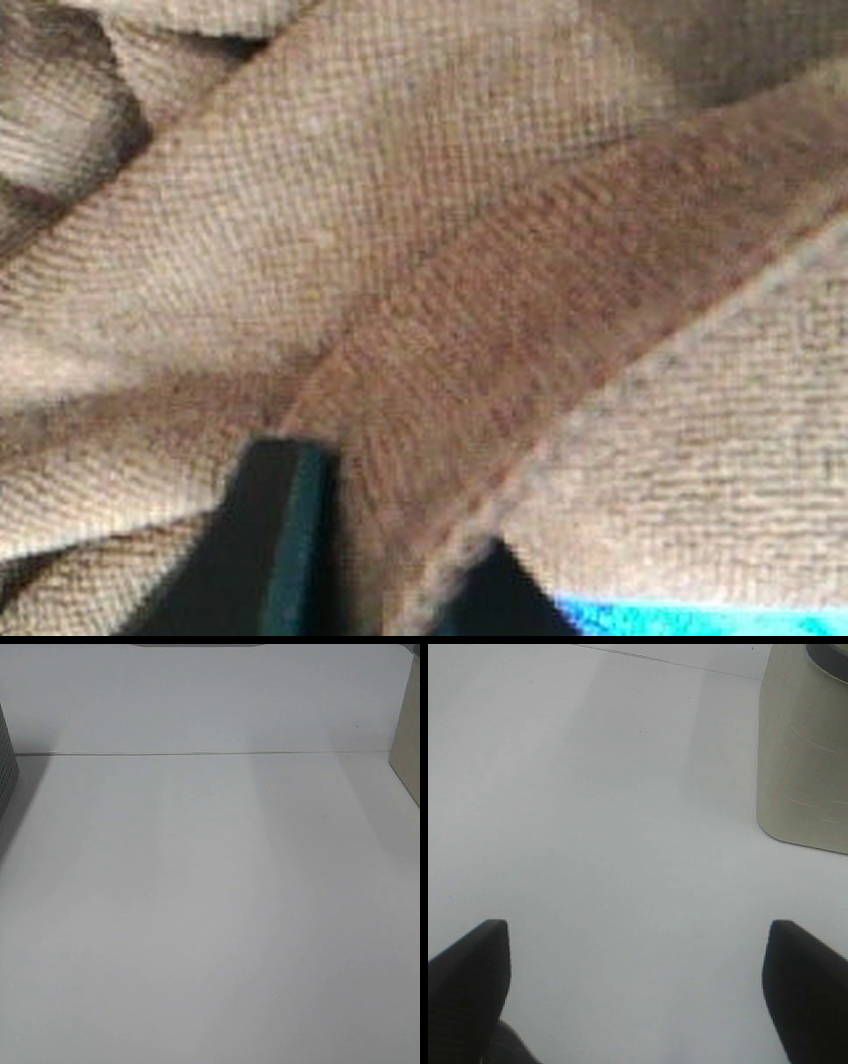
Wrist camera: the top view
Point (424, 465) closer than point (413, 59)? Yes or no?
Yes.
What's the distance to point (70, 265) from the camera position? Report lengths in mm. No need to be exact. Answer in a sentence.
From where the picture was taken, point (70, 265) is about 139mm away.
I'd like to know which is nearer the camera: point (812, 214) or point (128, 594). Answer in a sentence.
Of point (812, 214) and point (128, 594), the lower depth value goes to point (812, 214).
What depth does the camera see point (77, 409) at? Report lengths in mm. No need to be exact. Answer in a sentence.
Point (77, 409) appears at a camera distance of 150mm.
